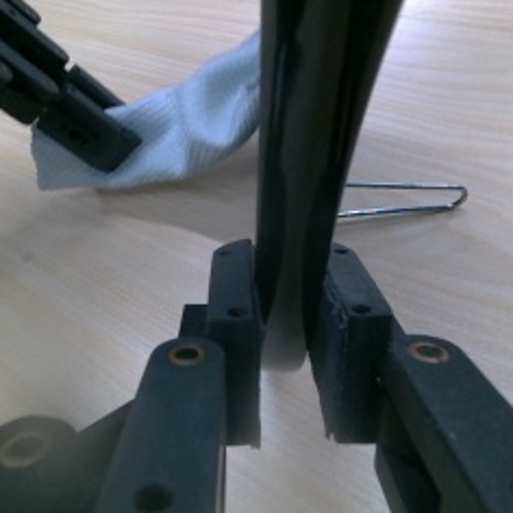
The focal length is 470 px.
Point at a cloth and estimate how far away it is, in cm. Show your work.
Position in the image: (192, 120)
Opposite edges: (144, 99), (178, 179)
Apparent span = √((178 - 144)² + (179 - 99)²) = 87 px
Actual span ≈ 4.0 cm
Distance from the camera = focal length · actual span / apparent span = 470 · 4.0 / 87 = 21.6 cm
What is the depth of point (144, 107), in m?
0.220
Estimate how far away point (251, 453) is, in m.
0.156
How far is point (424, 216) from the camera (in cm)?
20.3
